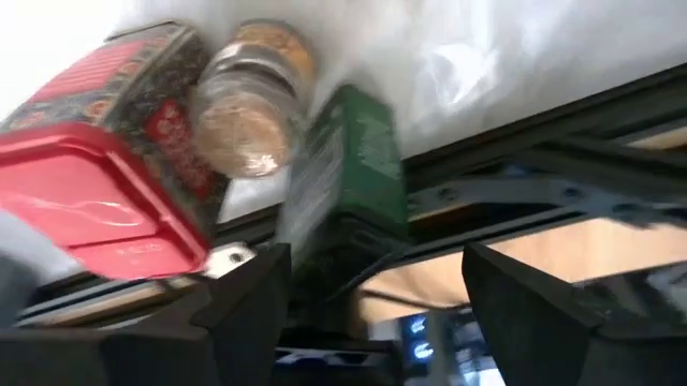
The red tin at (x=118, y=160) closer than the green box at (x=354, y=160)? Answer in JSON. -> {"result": true}
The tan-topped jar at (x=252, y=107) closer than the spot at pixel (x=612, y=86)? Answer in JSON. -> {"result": true}
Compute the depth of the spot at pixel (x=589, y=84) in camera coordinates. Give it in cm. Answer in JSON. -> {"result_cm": 15.1}
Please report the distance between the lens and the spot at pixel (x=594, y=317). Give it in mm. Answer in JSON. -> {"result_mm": 61}
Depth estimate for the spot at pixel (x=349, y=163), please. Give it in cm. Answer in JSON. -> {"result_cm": 11.7}
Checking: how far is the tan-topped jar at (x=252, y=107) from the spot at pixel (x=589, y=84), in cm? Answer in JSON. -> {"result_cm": 14.5}
